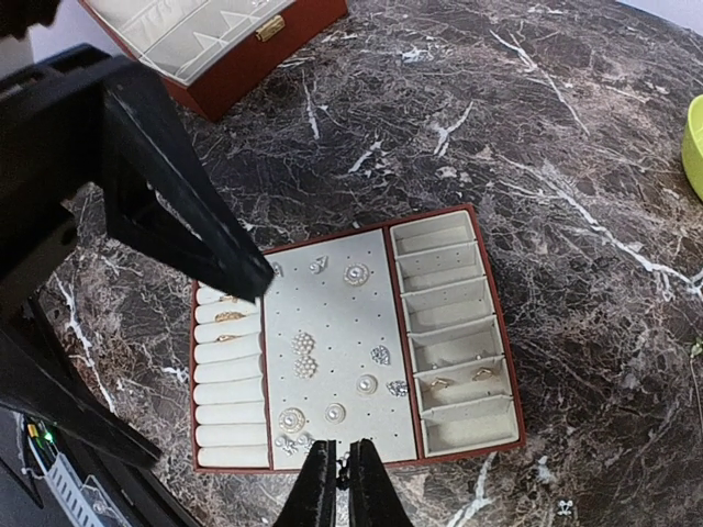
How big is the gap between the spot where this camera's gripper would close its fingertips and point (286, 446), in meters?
0.133

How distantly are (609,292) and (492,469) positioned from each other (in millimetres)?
139

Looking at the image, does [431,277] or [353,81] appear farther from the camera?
[353,81]

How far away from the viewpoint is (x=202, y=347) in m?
0.253

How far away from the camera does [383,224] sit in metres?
0.251

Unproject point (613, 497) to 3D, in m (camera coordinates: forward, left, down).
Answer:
(0.159, -0.168, 0.145)

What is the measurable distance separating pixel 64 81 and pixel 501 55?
0.372 meters

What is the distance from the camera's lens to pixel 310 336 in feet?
0.765

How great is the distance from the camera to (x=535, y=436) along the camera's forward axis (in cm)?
19.2

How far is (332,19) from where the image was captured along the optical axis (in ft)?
1.317

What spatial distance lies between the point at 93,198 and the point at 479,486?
1.673 ft

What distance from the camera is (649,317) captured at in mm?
193

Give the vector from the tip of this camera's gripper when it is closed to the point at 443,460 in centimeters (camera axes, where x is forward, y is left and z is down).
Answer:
(9.1, -5.6, 5.7)

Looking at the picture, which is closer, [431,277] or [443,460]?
[443,460]

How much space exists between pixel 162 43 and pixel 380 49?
30.8 centimetres

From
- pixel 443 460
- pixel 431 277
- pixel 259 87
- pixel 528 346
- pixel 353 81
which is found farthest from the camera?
pixel 259 87

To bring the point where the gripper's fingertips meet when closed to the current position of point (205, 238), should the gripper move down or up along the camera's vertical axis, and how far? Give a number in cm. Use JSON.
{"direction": "up", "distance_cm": 5.9}

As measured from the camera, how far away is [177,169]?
9.2 centimetres

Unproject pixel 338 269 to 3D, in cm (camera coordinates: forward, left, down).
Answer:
(24.7, 0.2, 0.4)

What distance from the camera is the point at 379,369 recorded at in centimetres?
21.4

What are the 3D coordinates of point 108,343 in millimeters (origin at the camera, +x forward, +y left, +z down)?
(310, 225, 76)

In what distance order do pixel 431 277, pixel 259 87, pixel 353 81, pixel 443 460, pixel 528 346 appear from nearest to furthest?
pixel 443 460
pixel 528 346
pixel 431 277
pixel 353 81
pixel 259 87

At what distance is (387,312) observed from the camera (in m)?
0.226

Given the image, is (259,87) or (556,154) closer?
(556,154)

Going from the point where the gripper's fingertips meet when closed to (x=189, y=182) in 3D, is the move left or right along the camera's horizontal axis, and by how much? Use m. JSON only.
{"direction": "left", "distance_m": 0.041}

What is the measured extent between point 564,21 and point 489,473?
452mm

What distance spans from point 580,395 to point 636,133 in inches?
9.01
